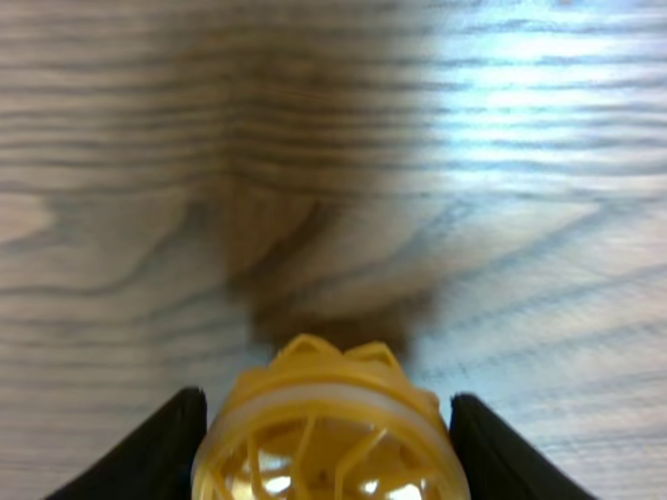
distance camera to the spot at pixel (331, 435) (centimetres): 7.6
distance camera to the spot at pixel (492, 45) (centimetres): 9.2
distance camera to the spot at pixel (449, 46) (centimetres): 9.2
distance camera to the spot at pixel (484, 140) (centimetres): 9.8
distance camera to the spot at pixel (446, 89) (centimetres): 9.5
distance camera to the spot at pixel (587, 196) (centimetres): 10.0
